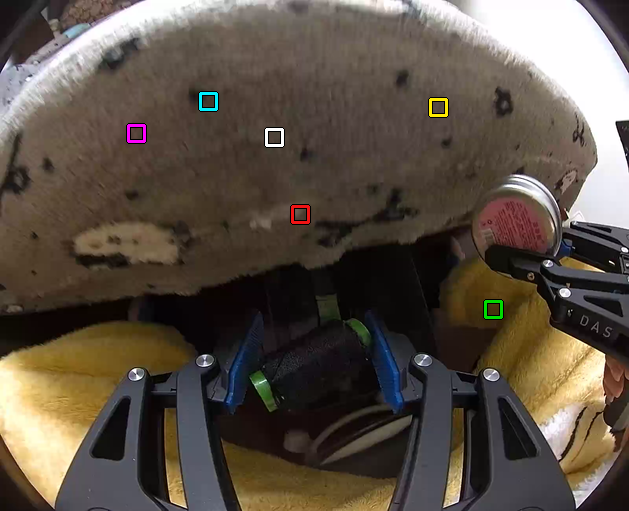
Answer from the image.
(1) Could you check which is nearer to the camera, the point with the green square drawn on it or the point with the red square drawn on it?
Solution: The point with the red square drawn on it.
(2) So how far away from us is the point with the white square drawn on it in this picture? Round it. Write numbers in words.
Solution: Eleven centimetres.
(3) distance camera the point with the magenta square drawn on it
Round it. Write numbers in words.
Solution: Eight centimetres.
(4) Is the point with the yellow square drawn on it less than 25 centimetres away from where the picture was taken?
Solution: Yes.
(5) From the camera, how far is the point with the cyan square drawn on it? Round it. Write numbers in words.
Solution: Eight centimetres.
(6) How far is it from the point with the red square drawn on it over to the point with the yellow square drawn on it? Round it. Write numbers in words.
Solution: Eleven centimetres.
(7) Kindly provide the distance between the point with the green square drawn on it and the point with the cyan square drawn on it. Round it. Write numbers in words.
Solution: Forty-two centimetres.
